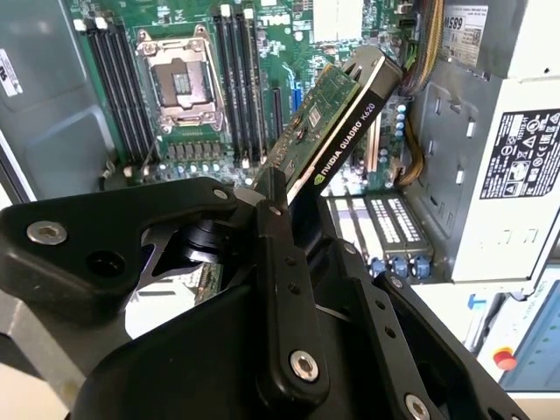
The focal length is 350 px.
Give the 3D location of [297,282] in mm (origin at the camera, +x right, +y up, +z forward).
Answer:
(5, -18, 85)

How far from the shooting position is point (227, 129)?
37.6 centimetres

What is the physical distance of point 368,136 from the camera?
14.64 inches

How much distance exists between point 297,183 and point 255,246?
52 millimetres

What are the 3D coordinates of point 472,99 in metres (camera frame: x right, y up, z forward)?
(0.139, 0.079, 0.248)

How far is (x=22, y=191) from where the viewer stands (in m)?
0.246

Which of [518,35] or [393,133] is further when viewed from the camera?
[393,133]

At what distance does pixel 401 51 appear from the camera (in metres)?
0.326

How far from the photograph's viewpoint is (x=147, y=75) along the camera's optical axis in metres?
0.347

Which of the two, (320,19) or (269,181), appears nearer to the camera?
(269,181)

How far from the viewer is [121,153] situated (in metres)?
0.391

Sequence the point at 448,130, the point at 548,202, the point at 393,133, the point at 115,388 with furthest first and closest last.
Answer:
the point at 393,133 > the point at 448,130 > the point at 548,202 > the point at 115,388

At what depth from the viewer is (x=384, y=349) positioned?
0.242 feet

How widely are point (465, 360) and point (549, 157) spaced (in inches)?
8.56

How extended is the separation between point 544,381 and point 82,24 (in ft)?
2.693

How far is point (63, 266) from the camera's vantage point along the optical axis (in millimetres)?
62

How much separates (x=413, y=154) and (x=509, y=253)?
0.122 meters

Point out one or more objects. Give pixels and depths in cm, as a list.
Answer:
- gpu [344,112]: 13.3 cm
